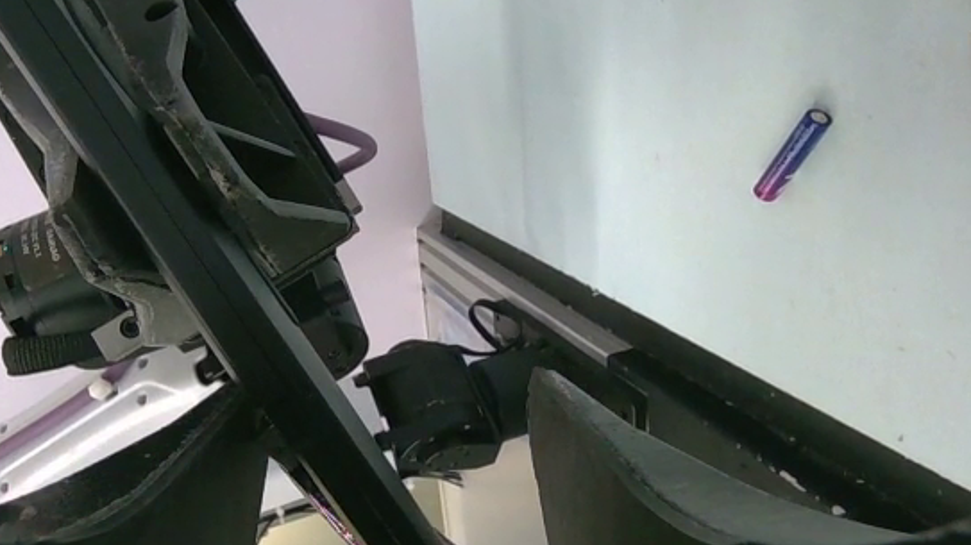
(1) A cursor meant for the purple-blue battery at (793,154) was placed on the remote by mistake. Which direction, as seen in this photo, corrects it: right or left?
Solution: Right.
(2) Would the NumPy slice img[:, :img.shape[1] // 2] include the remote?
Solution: Yes.
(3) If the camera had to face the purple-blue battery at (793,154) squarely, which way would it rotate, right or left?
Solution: Right.
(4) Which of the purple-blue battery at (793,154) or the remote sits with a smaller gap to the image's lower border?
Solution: The remote.
